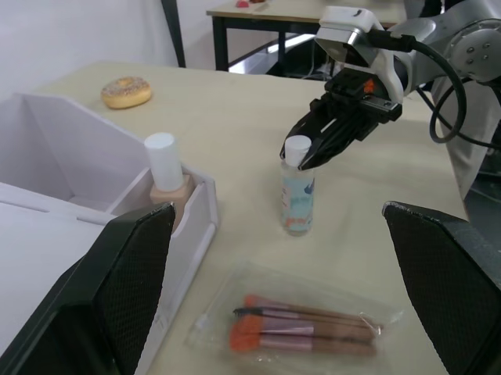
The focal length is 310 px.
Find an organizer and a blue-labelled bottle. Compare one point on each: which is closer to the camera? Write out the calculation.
Organizer: at (72, 166), depth: about 31.8 cm
Blue-labelled bottle: at (298, 183), depth: about 28.7 cm
Compare the depths: 28.7 < 31.8
Closer: blue-labelled bottle
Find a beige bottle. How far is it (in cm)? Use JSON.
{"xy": [173, 187], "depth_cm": 26.0}
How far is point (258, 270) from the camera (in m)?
0.291
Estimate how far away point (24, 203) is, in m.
0.186
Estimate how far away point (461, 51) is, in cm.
29.2
